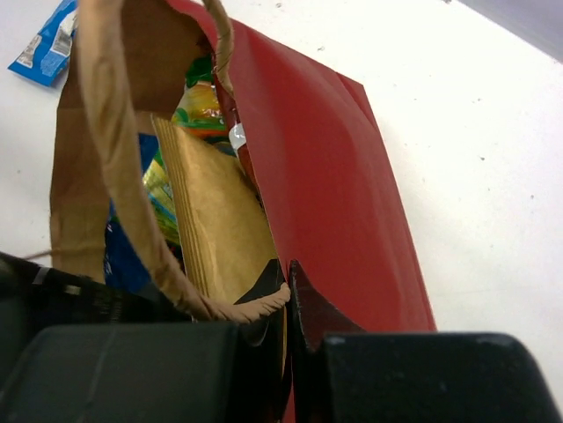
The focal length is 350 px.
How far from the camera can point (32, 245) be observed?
1.328ft

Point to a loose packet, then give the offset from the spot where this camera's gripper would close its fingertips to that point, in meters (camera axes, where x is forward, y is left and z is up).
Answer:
(44, 48), offset (0.294, 0.315, 0.236)

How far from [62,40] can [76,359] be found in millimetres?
550

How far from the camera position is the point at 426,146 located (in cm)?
43.9

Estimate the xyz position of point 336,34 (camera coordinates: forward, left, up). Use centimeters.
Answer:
(47.1, -6.6, 24.9)

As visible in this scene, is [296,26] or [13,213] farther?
[296,26]

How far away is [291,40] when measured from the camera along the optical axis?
468 mm

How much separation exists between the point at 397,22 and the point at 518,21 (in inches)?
6.74

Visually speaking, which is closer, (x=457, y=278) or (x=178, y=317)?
(x=178, y=317)

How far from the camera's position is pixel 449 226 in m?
0.418

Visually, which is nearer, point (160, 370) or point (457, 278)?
point (160, 370)

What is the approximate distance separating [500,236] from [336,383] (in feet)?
1.507

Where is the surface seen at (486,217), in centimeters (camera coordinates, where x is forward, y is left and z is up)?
(42.1, -24.3, 0.0)

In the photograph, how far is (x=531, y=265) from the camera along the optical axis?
409 mm

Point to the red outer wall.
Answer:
(334, 176)

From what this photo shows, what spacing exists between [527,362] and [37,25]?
0.630 m

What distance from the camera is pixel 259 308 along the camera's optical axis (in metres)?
0.091

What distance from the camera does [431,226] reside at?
41.8 centimetres

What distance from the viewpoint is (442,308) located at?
0.399 meters

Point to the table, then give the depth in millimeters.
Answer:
(493,176), 432 millimeters
